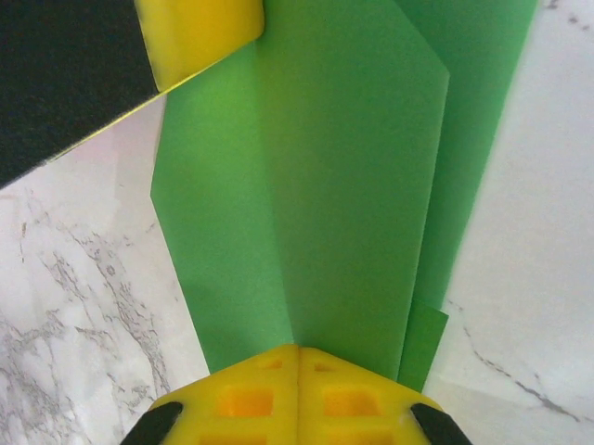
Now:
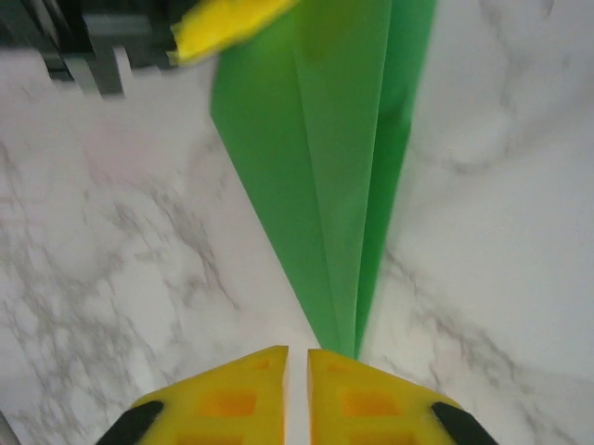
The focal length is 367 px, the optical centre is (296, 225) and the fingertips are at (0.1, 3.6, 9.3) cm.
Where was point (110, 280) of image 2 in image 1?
[49, 342]
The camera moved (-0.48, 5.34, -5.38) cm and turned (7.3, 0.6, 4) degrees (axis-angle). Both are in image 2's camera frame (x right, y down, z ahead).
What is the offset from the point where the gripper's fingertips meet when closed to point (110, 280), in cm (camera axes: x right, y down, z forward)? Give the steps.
In image 1: (49, 342)
Lens distortion: small
Corrected for the turn = (49, 342) rotated by (-7.3, -0.6, -4) degrees = (41, 416)
Disparity in y = 416 - 280 = 136 px
Pixels from centre = 416 - 225 = 191 px
Depth = (focal length · move down - pixels from centre · move ahead) / disparity = (367 · 5.34 - 191 · (-5.38)) / 136 = (1959.78 - (-1027.58)) / 136 = 2987.36 / 136 = 22.0 cm
Right of the camera ≈ -11.3 cm
Down from the camera ≈ 3.3 cm
Offset = (right, down, depth) - fingertips = (-11.3, 3.3, 22.0) - (0.1, 3.6, 9.3) = (-11.4, -0.3, 12.7) cm
Between the fingers? no
